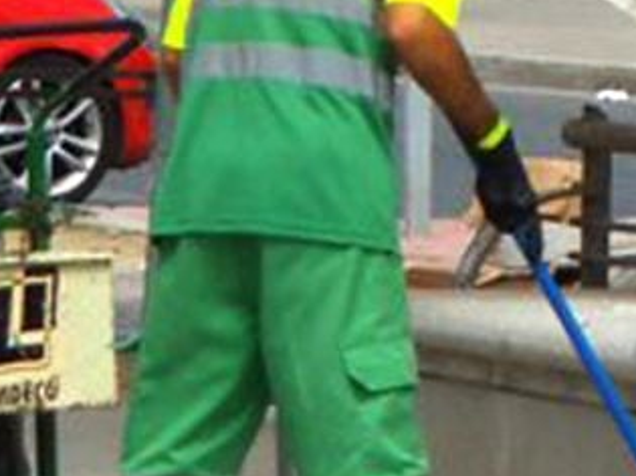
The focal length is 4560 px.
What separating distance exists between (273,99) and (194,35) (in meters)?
0.23

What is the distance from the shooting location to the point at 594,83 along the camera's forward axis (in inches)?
828

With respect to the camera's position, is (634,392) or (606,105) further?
(606,105)

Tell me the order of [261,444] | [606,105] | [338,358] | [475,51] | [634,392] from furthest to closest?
[475,51] → [606,105] → [261,444] → [634,392] → [338,358]

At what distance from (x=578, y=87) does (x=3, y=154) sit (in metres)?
3.56

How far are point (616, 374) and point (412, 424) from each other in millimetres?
2885

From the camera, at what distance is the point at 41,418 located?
8.86m

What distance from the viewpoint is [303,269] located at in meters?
7.68

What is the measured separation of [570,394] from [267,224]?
3232 millimetres

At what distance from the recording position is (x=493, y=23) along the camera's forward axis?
33.9 metres

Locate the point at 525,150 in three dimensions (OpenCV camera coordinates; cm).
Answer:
(106, -45, 2319)

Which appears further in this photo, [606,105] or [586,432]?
[606,105]

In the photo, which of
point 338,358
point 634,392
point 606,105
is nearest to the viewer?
point 338,358

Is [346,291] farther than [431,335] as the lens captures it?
No

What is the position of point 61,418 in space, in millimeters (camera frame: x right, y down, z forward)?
(-744, 524, 13226)

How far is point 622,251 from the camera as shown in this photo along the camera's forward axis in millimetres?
12538

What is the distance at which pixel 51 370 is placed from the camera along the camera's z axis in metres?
8.73

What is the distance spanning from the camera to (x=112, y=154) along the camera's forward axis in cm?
2053

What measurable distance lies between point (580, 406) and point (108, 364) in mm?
2266

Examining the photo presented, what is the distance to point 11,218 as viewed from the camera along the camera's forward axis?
890cm

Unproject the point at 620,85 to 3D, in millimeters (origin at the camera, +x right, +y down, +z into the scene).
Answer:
(1322, -665, 19891)

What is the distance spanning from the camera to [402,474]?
25.3ft

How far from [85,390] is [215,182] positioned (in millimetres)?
1120
